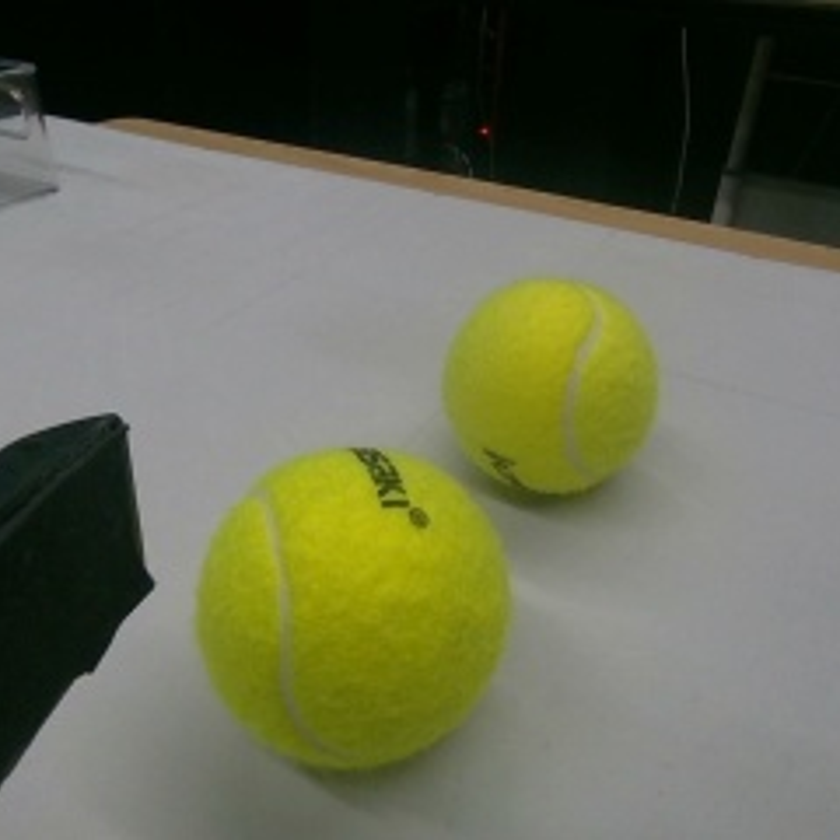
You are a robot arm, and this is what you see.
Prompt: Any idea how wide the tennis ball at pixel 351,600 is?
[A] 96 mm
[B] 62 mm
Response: B

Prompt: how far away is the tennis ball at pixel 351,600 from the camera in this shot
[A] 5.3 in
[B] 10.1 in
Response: A

